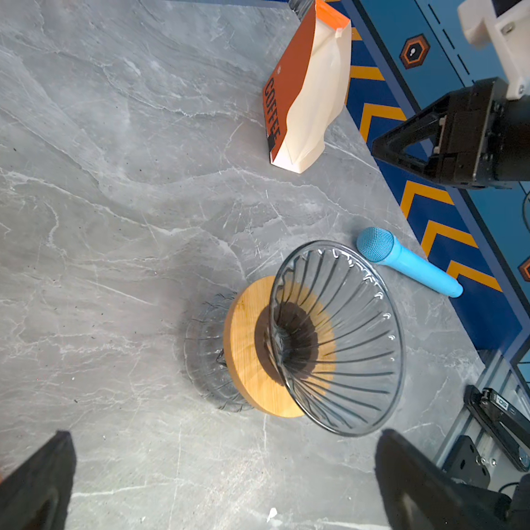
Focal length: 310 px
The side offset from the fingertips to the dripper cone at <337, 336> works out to 0.086 m to the right.
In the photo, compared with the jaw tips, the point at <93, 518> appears lower.
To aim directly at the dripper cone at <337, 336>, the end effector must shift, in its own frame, down.
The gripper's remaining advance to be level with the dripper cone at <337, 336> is 0.128 m.
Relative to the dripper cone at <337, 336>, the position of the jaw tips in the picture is lower.
